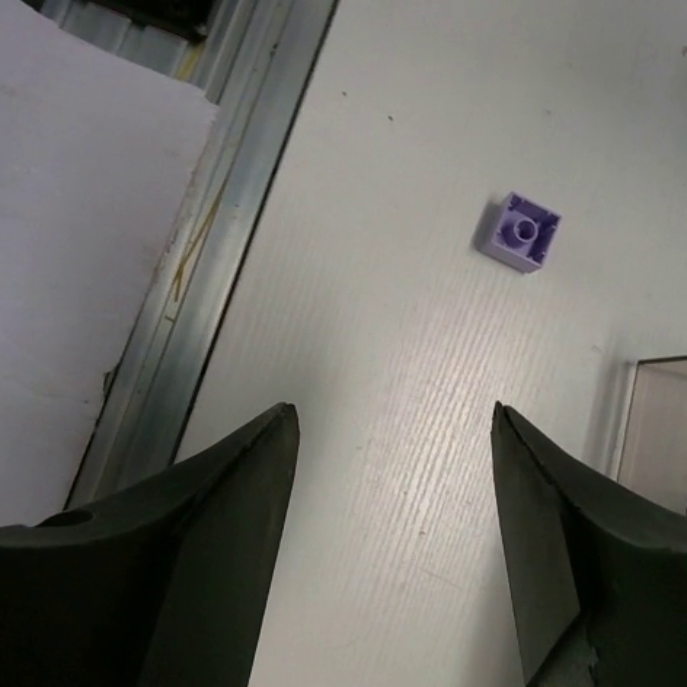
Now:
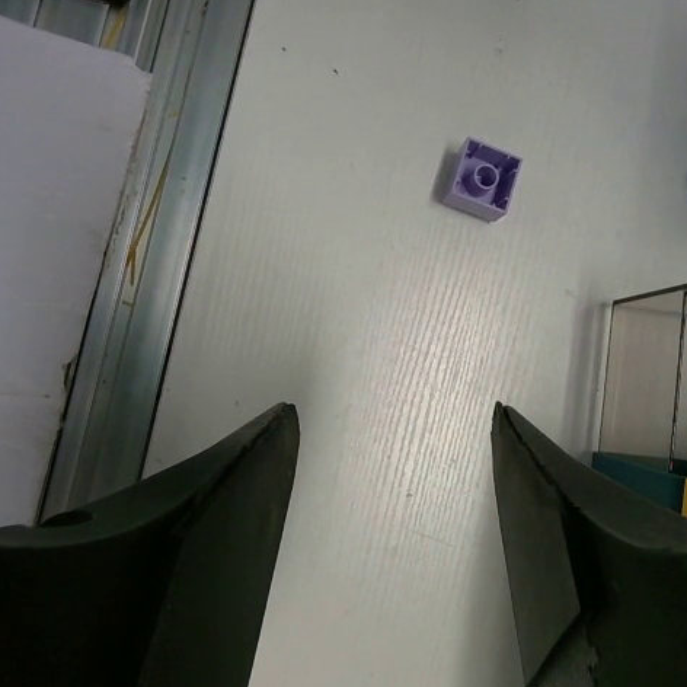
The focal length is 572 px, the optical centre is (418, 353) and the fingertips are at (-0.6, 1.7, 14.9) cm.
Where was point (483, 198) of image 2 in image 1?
[520, 250]
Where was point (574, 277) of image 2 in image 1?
[602, 334]
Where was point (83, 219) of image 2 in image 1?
[139, 235]
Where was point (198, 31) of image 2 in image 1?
[265, 70]
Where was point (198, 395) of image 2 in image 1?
[228, 413]
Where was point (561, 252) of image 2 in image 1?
[591, 309]
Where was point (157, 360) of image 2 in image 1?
[193, 375]
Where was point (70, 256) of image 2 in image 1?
[122, 270]
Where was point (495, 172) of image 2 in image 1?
[534, 227]
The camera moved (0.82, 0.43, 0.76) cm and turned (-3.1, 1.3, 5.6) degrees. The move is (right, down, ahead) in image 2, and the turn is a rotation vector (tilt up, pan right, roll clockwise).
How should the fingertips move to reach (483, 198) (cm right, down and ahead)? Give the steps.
Same point in image 1: (520, 250)
Lens distortion: small
With the camera's turn undone = (520, 250) rotated by (3.1, -1.3, -5.6) degrees = (496, 209)
Parallax in x = 496 - 483 = 13 px
Pixels from centre = 496 - 418 = 78 px
Depth = (focal length * move right - pixels from centre * move ahead) / parallax = (572 * 0.82 - 78 * 0.76) / 13 = (469.04 - 59.28) / 13 = 409.76 / 13 = 31.5 cm
Right of the camera = (x - centre x) * depth / focal length = (483 - 418) * 31.5 / 572 = 3.6 cm
Down from the camera = (y - centre y) * depth / focal length = (198 - 353) * 31.5 / 572 = -8.5 cm
Offset = (right, down, depth) - fingertips = (3.6, -8.5, 31.5) - (-0.6, 1.7, 14.9) = (4.2, -10.2, 16.6) cm
Would the fingertips close on that exact spot? no
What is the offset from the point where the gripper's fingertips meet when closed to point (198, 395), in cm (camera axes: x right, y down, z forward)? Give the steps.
Same point in image 1: (228, 413)
Lens distortion: small
With the camera's turn undone = (228, 413) rotated by (3.1, -1.3, -5.6) degrees = (220, 401)
Parallax in x = 220 - 198 = 22 px
Pixels from centre = 220 - 418 = -198 px
Depth = (focal length * move right - pixels from centre * move ahead) / parallax = (572 * 0.82 - (-198) * 0.76) / 22 = (469.04 - (-150.48)) / 22 = 619.52 / 22 = 28.2 cm
Right of the camera = (x - centre x) * depth / focal length = (198 - 418) * 28.2 / 572 = -10.8 cm
Down from the camera = (y - centre y) * depth / focal length = (395 - 353) * 28.2 / 572 = 2.1 cm
Offset = (right, down, depth) - fingertips = (-10.8, 2.1, 28.2) - (-0.6, 1.7, 14.9) = (-10.2, 0.4, 13.3) cm
Would the fingertips close on that exact spot? no
